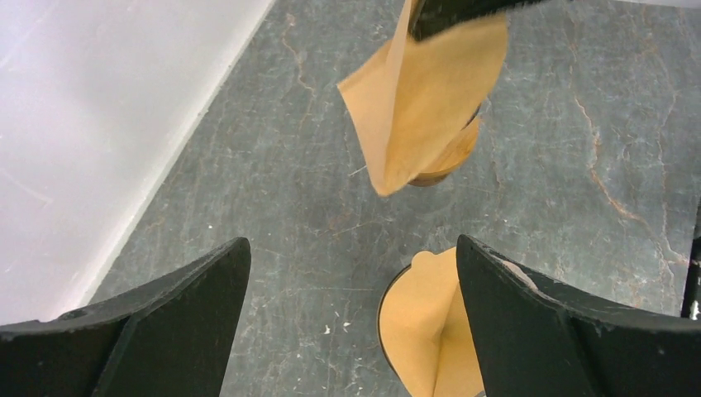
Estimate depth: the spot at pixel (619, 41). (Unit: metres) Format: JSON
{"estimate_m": 0.508}
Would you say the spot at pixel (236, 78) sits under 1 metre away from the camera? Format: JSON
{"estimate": true}
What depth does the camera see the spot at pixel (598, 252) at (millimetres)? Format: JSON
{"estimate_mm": 413}
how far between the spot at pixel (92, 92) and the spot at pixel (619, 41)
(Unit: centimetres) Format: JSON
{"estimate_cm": 73.3}
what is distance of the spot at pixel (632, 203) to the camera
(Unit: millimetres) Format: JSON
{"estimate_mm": 426}
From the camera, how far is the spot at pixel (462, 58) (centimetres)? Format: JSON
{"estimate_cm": 20.6}
